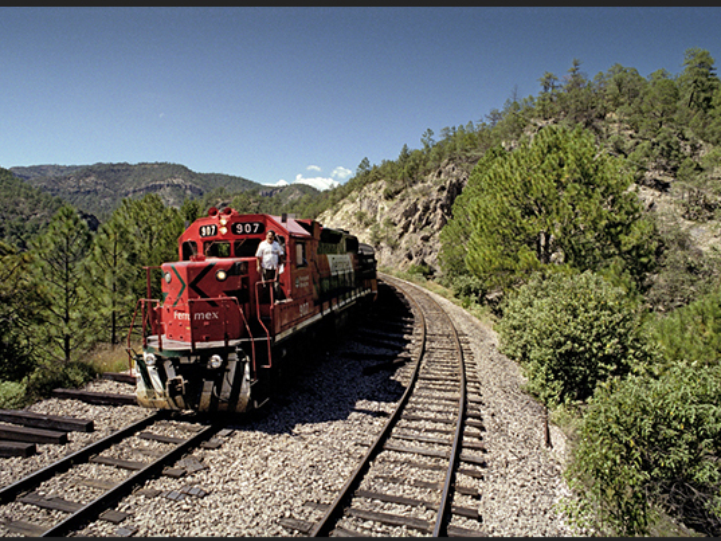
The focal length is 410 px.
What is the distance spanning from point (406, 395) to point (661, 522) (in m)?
4.38

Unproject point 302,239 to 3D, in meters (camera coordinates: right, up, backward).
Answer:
(-1.32, 0.70, -9.26)

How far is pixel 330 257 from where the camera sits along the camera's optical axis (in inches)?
459

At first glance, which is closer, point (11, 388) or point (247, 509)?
point (247, 509)

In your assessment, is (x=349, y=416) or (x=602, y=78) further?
(x=602, y=78)

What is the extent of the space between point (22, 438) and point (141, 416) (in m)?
1.70

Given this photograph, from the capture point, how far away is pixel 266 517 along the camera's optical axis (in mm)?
4767

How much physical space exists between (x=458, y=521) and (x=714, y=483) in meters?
3.38

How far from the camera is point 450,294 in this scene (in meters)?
30.6

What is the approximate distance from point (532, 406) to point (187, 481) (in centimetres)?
727

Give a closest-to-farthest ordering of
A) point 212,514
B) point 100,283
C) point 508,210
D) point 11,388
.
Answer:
point 212,514 < point 11,388 < point 100,283 < point 508,210

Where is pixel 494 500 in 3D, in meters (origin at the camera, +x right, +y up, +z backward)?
(1.75, -3.02, -5.46)

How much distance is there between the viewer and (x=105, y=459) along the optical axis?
573 centimetres

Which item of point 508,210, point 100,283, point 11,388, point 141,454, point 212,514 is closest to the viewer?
point 212,514

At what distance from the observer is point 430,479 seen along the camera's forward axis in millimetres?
5785

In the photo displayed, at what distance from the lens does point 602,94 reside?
7093cm

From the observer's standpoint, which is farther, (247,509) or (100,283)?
(100,283)

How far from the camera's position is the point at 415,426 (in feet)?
24.5

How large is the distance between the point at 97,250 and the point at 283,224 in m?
9.54

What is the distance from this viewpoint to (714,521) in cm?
551

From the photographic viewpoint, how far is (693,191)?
3888 centimetres

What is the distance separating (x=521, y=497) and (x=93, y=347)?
51.9 feet

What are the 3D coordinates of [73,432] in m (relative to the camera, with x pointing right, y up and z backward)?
(-4.69, -2.65, -6.47)
